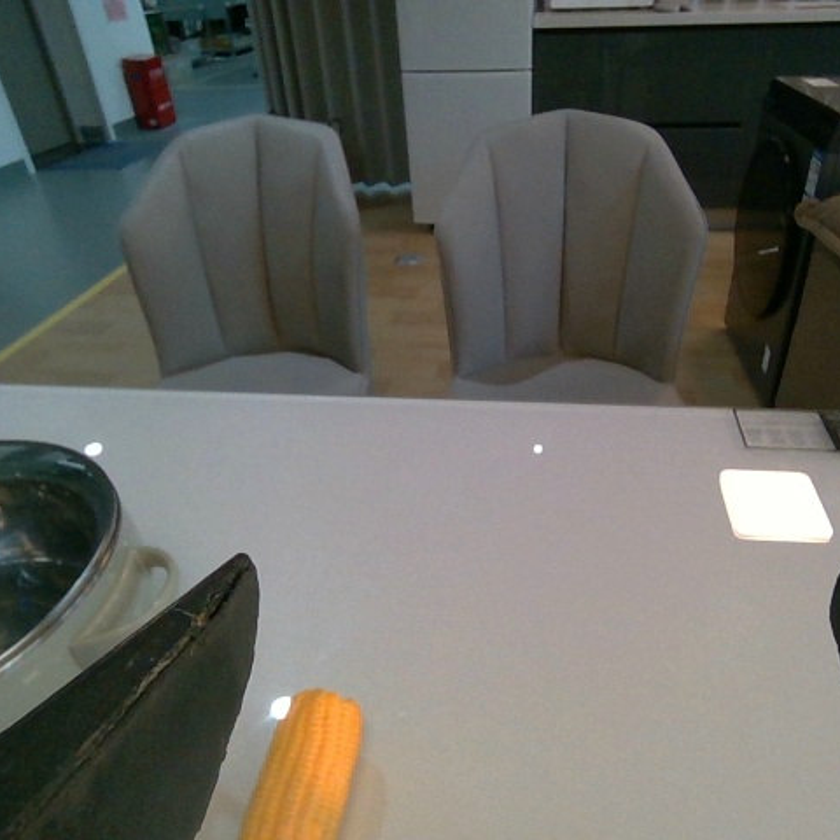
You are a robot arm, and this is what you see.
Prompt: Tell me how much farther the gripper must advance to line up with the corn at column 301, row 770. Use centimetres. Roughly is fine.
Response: 15 centimetres

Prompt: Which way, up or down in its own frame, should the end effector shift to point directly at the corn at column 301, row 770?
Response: down

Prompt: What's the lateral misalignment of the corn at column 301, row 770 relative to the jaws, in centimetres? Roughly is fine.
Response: 11 centimetres left

